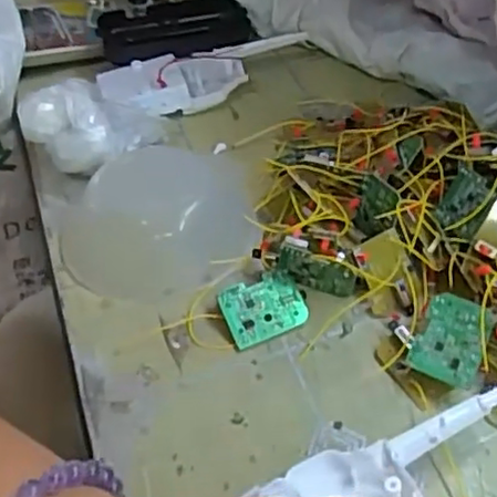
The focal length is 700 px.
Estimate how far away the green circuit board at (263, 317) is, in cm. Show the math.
Opposite edges: (226, 326), (304, 294)
True size ≈ 4.5 cm
Apparent size = √((304 - 226)² + (326 - 294)²) = 84 px
Distance = focal length · true size / apparent size = 700 · 4.5 / 84 = 37.5 cm
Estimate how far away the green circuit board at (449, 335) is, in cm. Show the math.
Opposite edges: (470, 301), (437, 380)
True size ≈ 4.3 cm
Apparent size = √((470 - 437)² + (380 - 301)²) = 86 px
Distance = focal length · true size / apparent size = 700 · 4.3 / 86 = 35.0 cm
